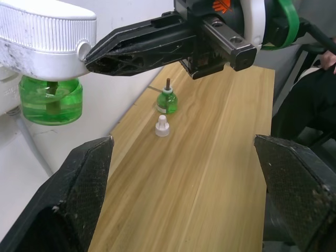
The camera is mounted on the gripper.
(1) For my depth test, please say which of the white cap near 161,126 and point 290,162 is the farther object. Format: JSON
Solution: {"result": "white cap near 161,126"}
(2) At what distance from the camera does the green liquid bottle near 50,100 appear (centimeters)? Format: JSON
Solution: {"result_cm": 14.0}
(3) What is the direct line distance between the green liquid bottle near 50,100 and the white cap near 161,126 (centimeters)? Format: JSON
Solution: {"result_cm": 25.4}
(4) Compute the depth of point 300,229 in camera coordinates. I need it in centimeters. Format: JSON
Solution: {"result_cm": 6.9}
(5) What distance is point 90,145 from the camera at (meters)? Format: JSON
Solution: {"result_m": 0.081}
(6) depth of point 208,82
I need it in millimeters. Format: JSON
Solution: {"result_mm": 527}
